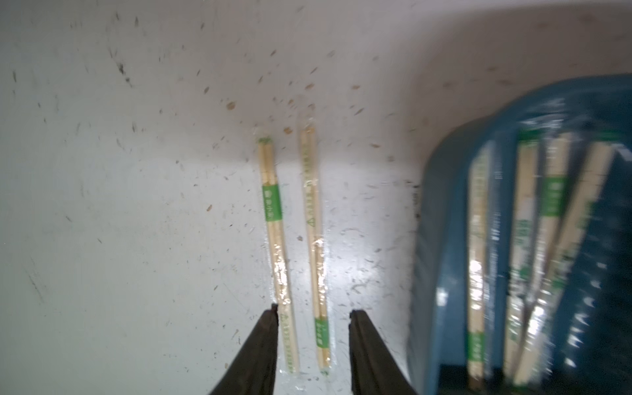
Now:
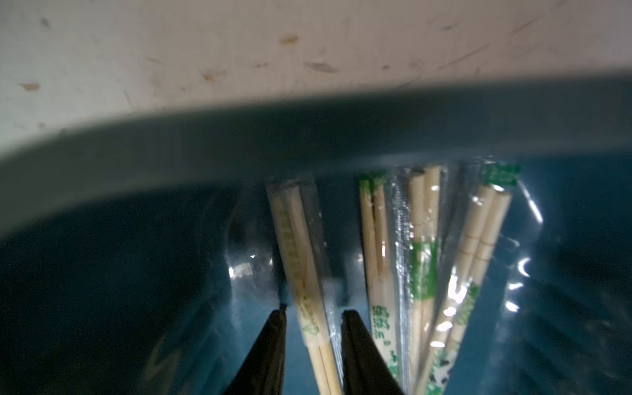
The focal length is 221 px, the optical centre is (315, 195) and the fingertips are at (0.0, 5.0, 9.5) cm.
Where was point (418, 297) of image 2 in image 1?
[549, 215]
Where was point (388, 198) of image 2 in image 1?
[536, 151]
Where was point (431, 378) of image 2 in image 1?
[556, 271]
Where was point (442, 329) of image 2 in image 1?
[565, 235]
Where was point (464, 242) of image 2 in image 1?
[582, 175]
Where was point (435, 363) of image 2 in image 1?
[559, 259]
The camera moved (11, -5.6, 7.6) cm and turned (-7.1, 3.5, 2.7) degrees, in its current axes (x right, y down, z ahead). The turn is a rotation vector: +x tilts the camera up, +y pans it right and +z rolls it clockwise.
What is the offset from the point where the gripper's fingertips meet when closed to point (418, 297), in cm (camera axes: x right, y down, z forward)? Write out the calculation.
In image 1: (549, 215)
Lens distortion: small
Corrected for the turn = (549, 215) rotated by (7.1, -3.5, -2.7) degrees = (522, 177)
Parallax in y = 177 - 297 = -120 px
Pixels from centre = 177 - 195 = -18 px
Depth = (focal length · move down - pixels from centre · move ahead) / parallax = (221 · (-5.6) - (-18) · 7.6) / (-120) = (-1237.6 - (-136.8)) / (-120) = -1100.8 / (-120) = 9.2 cm
Right of the camera ≈ 4.3 cm
Down from the camera ≈ 4.0 cm
From the fingertips = (right, down, depth) - fingertips = (4.3, 4.0, 9.2) - (0.0, 5.0, 9.5) = (4.3, -1.0, -0.3) cm
Between the fingers? maybe
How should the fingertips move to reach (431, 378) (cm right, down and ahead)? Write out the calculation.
In image 1: (556, 271)
Lens distortion: small
Corrected for the turn = (556, 271) rotated by (7.1, -3.5, -2.7) degrees = (524, 228)
Parallax in y = 228 - 378 = -150 px
Pixels from centre = 228 - 195 = 33 px
Depth = (focal length · move down - pixels from centre · move ahead) / parallax = (221 · (-5.6) - 33 · 7.6) / (-150) = (-1237.6 - 250.8) / (-150) = -1488.4 / (-150) = 9.9 cm
Right of the camera ≈ 5.2 cm
Down from the camera ≈ 7.7 cm
From the fingertips = (right, down, depth) - fingertips = (5.2, 7.7, 9.9) - (0.0, 5.0, 9.5) = (5.2, 2.7, 0.4) cm
Between the fingers? no
